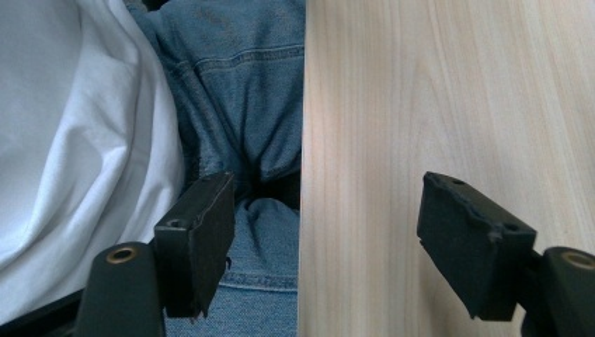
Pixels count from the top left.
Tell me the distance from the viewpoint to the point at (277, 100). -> 304 millimeters
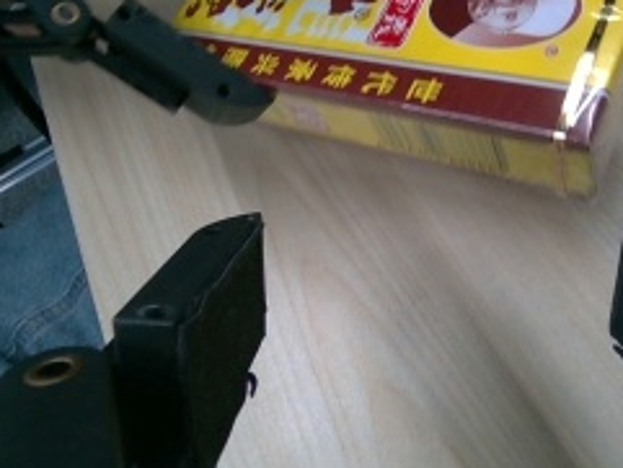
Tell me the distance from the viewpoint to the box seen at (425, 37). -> 119 millimeters
